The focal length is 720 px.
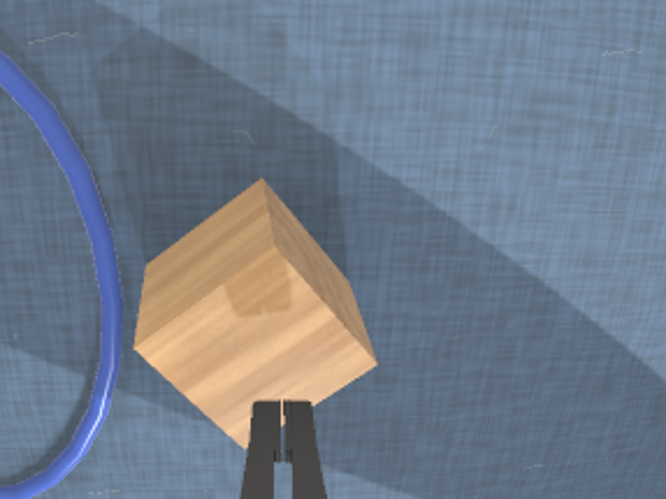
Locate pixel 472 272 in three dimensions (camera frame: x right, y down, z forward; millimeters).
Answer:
(42, 7, 215)

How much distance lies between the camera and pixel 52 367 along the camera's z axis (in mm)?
208

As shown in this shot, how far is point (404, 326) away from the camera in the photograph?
0.220m

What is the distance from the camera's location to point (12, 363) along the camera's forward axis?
20.5 cm

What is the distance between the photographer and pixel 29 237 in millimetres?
188

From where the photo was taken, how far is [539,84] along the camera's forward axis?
0.629 ft

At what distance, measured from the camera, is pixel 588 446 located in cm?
26.0

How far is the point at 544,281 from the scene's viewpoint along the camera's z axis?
0.726ft

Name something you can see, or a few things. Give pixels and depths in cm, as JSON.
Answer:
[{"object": "block", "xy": [251, 314], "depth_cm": 16.2}]

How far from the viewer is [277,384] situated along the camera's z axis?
17.2cm
